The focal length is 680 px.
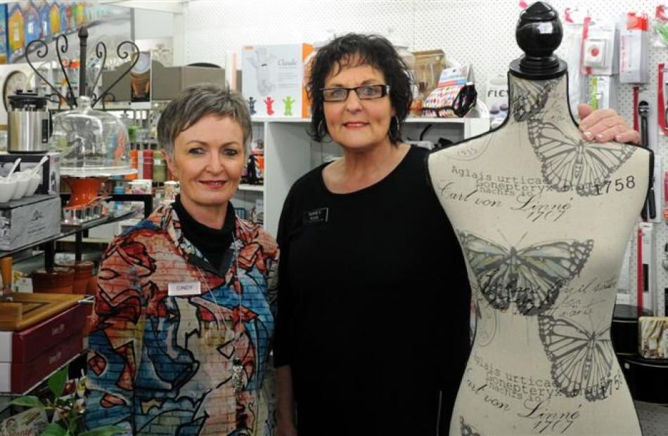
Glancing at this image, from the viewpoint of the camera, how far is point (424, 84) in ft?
12.9

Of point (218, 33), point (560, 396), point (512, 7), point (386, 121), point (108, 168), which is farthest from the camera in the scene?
point (218, 33)

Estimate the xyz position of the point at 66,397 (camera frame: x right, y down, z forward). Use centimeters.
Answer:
(-91, 61, 232)

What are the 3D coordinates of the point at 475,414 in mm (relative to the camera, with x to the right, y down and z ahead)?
(302, 420, 1460)

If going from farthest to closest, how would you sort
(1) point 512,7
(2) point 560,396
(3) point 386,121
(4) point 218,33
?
(4) point 218,33 > (1) point 512,7 > (3) point 386,121 > (2) point 560,396

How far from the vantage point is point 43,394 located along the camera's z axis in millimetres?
2180

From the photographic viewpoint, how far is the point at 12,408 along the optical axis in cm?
205

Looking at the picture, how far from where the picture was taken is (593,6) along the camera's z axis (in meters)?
3.83

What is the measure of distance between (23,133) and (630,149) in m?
1.72

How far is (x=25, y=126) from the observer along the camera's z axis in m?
2.12

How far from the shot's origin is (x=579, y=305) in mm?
1398

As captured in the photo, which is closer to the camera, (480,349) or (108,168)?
(480,349)

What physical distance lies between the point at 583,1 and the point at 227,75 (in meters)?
2.34

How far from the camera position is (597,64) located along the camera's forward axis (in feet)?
11.8

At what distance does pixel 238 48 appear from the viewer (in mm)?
5426

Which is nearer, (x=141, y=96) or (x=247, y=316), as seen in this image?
(x=247, y=316)

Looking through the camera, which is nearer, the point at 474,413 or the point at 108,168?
the point at 474,413

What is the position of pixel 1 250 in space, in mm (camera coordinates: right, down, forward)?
(-856, 83, 1759)

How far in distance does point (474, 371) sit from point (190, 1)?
16.1 ft

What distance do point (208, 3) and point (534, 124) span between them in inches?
182

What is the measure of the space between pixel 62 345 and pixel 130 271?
0.74 meters

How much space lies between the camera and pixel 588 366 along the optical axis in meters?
1.39

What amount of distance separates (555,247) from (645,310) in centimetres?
257
